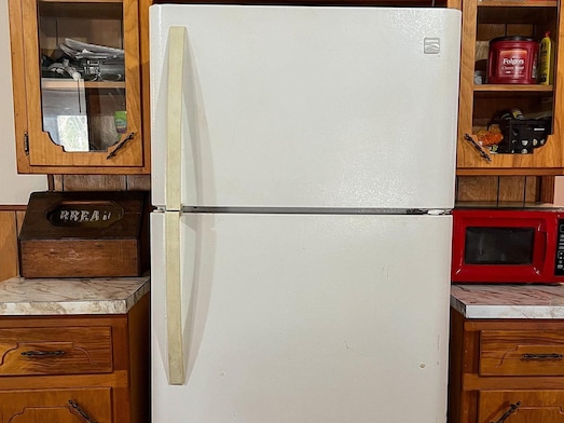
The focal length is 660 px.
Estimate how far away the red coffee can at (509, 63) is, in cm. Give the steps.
Opposite edges: (487, 60), (538, 60)
Real size ≈ 16.5 cm
Size in the image = 538 - 487 = 51 px
Distance from the camera = focal length * real size / size in the image = 660 * 16.5 / 51 = 213.5 cm
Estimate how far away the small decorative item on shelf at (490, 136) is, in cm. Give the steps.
Opposite edges: (491, 123), (491, 153)
Real size ≈ 9.8 cm
Size in the image = 153 - 123 = 30 px
Distance from the camera = focal length * real size / size in the image = 660 * 9.8 / 30 = 215.6 cm
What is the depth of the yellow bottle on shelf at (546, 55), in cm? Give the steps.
Opposite edges: (547, 31), (544, 85)
Real size ≈ 17.4 cm
Size in the image = sqrt((547 - 544)^2 + (85 - 31)^2) = 54 px
Distance from the camera = focal length * real size / size in the image = 660 * 17.4 / 54 = 212.7 cm
